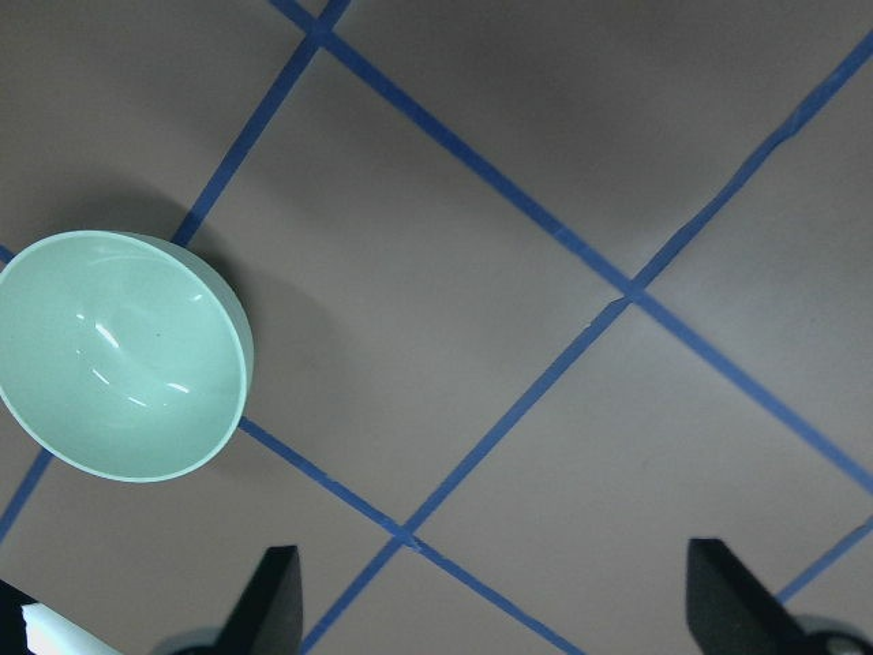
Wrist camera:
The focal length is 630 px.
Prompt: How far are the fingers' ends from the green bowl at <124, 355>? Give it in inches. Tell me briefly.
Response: The straight-line distance between the gripper tips and the green bowl at <124, 355> is 13.0 inches.

